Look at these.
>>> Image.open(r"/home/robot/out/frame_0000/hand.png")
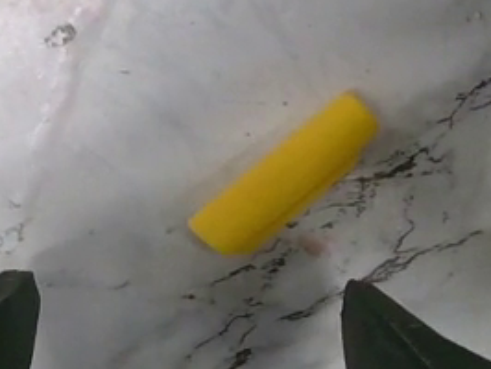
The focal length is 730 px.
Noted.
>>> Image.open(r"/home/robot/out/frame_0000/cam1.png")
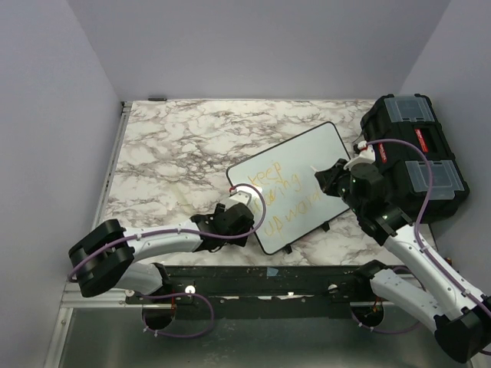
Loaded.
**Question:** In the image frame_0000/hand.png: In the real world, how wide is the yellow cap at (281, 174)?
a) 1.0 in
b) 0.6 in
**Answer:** b)

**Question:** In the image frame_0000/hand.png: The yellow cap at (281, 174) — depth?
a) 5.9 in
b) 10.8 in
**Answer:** a)

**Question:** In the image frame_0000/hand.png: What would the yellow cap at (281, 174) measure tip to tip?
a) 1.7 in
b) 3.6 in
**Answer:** a)

